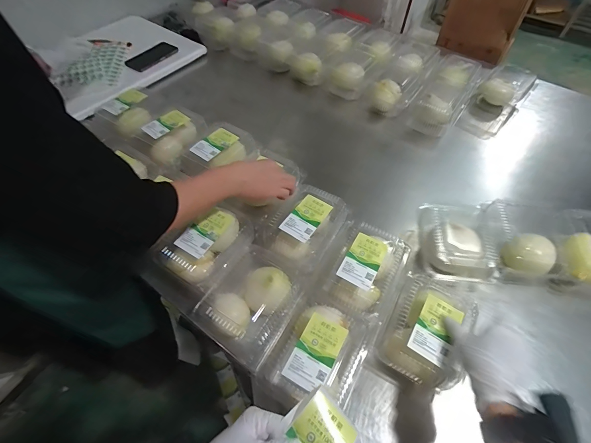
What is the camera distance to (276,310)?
20.81 inches

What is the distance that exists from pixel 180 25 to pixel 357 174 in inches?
34.45

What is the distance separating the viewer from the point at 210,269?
0.598m

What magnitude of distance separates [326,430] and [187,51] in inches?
45.40

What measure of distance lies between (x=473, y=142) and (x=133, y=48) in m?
1.138

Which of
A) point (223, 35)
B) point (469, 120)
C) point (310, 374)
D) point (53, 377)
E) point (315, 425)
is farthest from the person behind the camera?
point (53, 377)

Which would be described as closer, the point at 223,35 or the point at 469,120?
the point at 469,120

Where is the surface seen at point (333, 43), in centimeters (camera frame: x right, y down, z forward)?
(12.9, -59.5, 101.9)

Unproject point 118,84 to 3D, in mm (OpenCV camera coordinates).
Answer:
(-548, -426, 985)

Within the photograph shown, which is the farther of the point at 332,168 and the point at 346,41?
the point at 332,168

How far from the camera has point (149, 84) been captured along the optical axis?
1019 mm

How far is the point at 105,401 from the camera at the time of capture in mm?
1277

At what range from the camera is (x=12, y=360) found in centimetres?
132.8

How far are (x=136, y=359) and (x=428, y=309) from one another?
127.0 cm

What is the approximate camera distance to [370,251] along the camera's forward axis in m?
0.561

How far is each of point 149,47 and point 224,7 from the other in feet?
1.093

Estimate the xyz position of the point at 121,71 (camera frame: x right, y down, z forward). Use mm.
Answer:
(-557, -486, 1020)

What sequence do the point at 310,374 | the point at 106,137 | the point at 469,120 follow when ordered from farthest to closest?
the point at 469,120 → the point at 106,137 → the point at 310,374

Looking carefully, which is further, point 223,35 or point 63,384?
point 63,384

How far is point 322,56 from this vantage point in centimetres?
100.1

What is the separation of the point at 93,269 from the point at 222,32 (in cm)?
91.6

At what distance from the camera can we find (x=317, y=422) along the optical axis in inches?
13.90

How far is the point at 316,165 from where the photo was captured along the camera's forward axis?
1254mm
